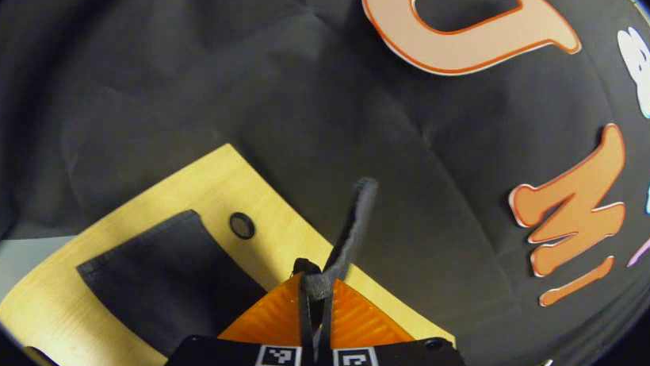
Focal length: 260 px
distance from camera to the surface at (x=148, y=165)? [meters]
roughly 0.559m
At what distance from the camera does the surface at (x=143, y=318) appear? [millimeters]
roughly 216mm
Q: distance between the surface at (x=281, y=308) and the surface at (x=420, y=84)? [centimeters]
roughly 36.9cm
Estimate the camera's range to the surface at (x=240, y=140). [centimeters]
roughly 54.1cm
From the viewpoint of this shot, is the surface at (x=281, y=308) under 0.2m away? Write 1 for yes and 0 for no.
1
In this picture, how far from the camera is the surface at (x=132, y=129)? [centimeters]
roughly 49.0cm
